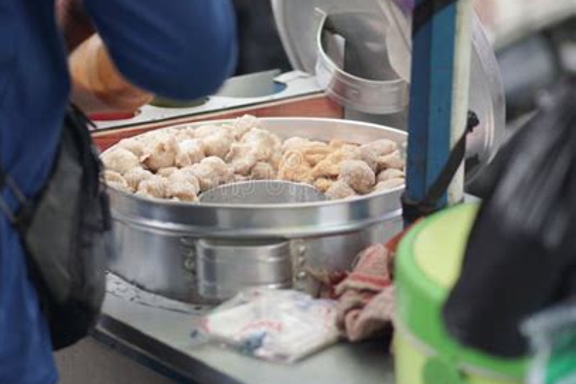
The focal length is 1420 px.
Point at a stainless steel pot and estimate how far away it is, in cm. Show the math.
Pixel: (276, 228)
Edge pixels: (109, 265), (401, 192)
Size in pixels = sqrt((401 - 109)^2 + (265 - 192)^2) = 301 px
True size ≈ 39.0 cm
Distance from the camera = focal length * true size / size in pixels = 1420 * 39.0 / 301 = 184.0 cm
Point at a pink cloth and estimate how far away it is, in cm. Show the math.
Pixel: (367, 295)
Edge pixels: (357, 340), (378, 244)
Size in pixels = sqrt((378 - 357)^2 + (340 - 244)^2) = 98 px
True size ≈ 12.0 cm
Distance from the camera = focal length * true size / size in pixels = 1420 * 12.0 / 98 = 173.9 cm
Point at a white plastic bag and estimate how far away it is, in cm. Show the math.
Pixel: (273, 323)
Edge pixels: (201, 322), (336, 326)
Size in pixels = sqrt((336 - 201)^2 + (326 - 322)^2) = 135 px
True size ≈ 16.4 cm
Distance from the camera = focal length * true size / size in pixels = 1420 * 16.4 / 135 = 172.5 cm
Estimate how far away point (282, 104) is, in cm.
242.9
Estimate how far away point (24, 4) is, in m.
1.493
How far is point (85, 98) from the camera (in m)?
1.709
